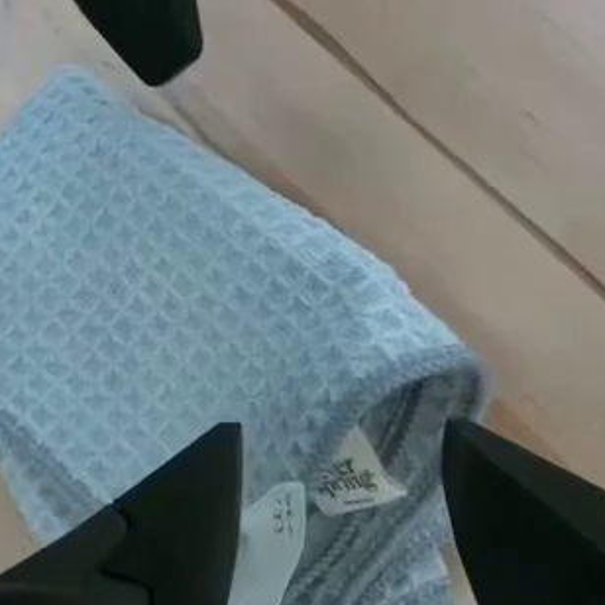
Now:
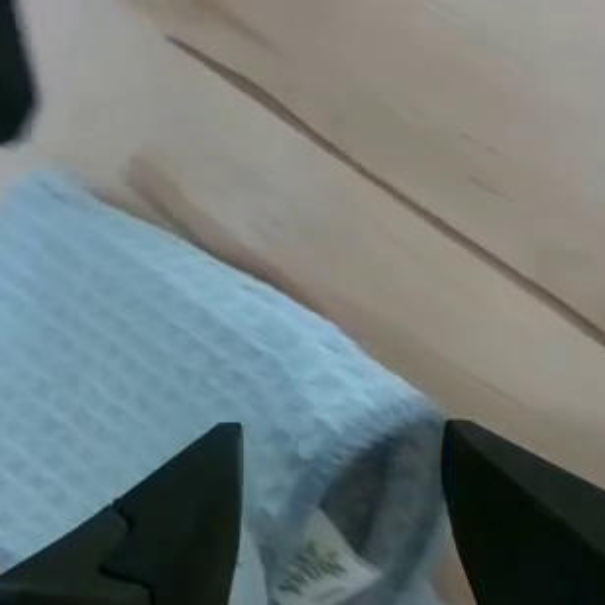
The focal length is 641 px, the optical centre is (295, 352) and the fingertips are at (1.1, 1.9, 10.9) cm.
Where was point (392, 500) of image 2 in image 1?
[419, 426]
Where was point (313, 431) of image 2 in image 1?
[368, 355]
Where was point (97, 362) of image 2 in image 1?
[145, 274]
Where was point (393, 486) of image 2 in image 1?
[421, 412]
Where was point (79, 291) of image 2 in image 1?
[129, 203]
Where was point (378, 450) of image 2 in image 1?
[419, 383]
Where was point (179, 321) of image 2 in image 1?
[240, 246]
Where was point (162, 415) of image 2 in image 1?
[213, 331]
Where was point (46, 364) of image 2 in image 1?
[87, 271]
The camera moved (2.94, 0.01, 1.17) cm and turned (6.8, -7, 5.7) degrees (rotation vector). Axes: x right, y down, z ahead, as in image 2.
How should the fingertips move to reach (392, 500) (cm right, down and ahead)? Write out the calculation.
Match in image 1: (419, 426)
Lens distortion: small
Corrected for the turn = (419, 426) rotated by (-6.8, 7, -5.7) degrees = (517, 491)
Disparity in x = 517 - 392 = 125 px
Pixels from centre = 517 - 295 = 222 px
Depth = (focal length * move right - pixels from centre * move ahead) / disparity = (641 * 2.94 - 222 * 1.17) / 125 = (1884.54 - 259.74) / 125 = 1624.8 / 125 = 13.0 cm
Right of the camera = (x - centre x) * depth / focal length = (392 - 295) * 13.0 / 641 = 2.0 cm
Down from the camera = (y - centre y) * depth / focal length = (500 - 352) * 13.0 / 641 = 3.0 cm
Offset = (right, down, depth) - fingertips = (2.0, 3.0, 13.0) - (1.1, 1.9, 10.9) = (0.9, 1.1, 2.1) cm
Would closing now pinch that exact spot? no
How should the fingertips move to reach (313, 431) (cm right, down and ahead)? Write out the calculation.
Match in image 1: (368, 355)
Lens distortion: small
Corrected for the turn = (368, 355) rotated by (-6.8, 7, -5.7) degrees = (453, 421)
Disparity in x = 453 - 313 = 140 px
Pixels from centre = 453 - 295 = 158 px
Depth = (focal length * move right - pixels from centre * move ahead) / disparity = (641 * 2.94 - 158 * 1.17) / 140 = (1884.54 - 184.86) / 140 = 1699.68 / 140 = 12.1 cm
Right of the camera = (x - centre x) * depth / focal length = (313 - 295) * 12.1 / 641 = 0.3 cm
Down from the camera = (y - centre y) * depth / focal length = (431 - 352) * 12.1 / 641 = 1.5 cm
Offset = (right, down, depth) - fingertips = (0.3, 1.5, 12.1) - (1.1, 1.9, 10.9) = (-0.8, -0.4, 1.2) cm
Would closing now pinch that exact spot? maybe
